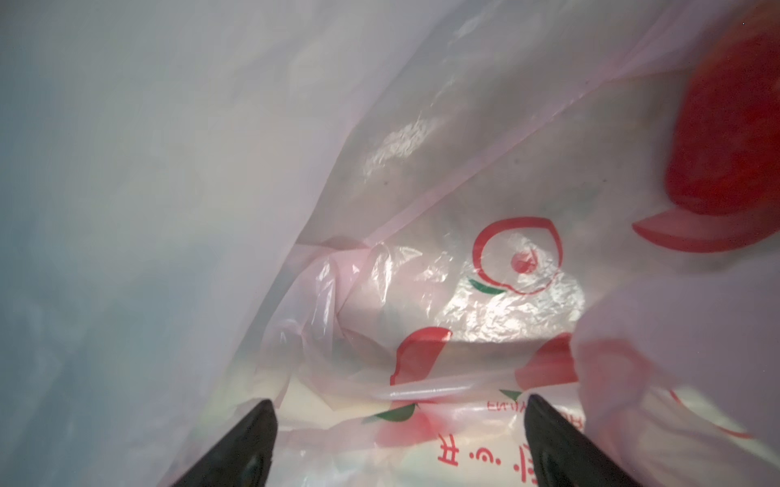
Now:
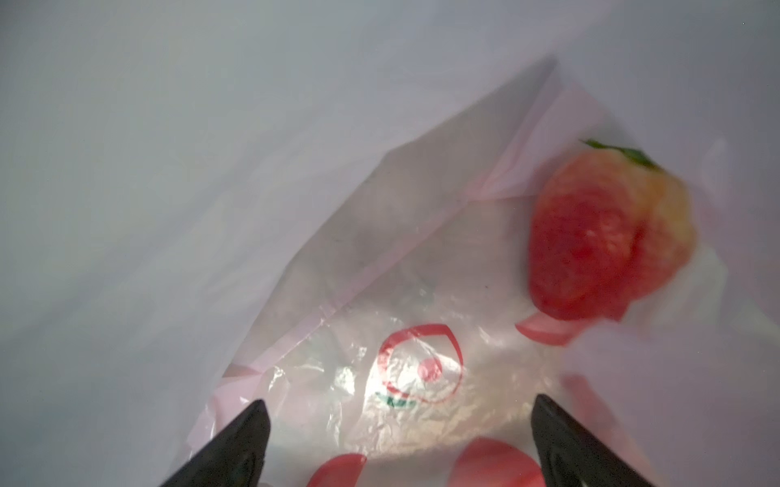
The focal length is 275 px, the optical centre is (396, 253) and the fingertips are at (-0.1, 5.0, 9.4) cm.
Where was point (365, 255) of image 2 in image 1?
[474, 146]
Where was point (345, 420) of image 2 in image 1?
[437, 298]
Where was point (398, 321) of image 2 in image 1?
[500, 212]
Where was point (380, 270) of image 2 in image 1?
[487, 161]
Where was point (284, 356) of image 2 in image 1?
[391, 235]
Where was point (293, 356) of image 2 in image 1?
[399, 237]
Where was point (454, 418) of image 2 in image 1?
[543, 311]
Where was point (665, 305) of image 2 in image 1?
out of view
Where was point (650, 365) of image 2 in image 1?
out of view
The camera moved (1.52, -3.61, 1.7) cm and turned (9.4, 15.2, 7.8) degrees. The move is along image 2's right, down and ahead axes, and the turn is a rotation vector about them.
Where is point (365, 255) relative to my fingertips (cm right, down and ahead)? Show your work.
In image 1: (474, 146)
Lens distortion: small, but non-square pixels can throw off triangulation
Estimated depth ≈ 16.1 cm
Right of the camera = (x - centre x) * depth / focal length = (365 - 396) * 16.1 / 275 = -1.8 cm
Down from the camera = (y - centre y) * depth / focal length = (255 - 253) * 16.1 / 275 = 0.1 cm
Offset = (right, down, depth) - fingertips = (-1.8, 0.1, 16.1) - (-0.1, 5.0, 9.4) = (-1.7, -4.9, 6.7) cm
Between the fingers? no
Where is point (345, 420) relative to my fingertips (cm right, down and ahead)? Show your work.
In image 1: (437, 298)
Lens distortion: small, but non-square pixels can throw off triangulation
Estimated depth ≈ 16.8 cm
Right of the camera ≈ -3.1 cm
Down from the camera ≈ 9.5 cm
Offset = (right, down, depth) - fingertips = (-3.1, 9.5, 16.8) - (-0.1, 5.0, 9.4) = (-3.0, 4.5, 7.4) cm
Between the fingers? no
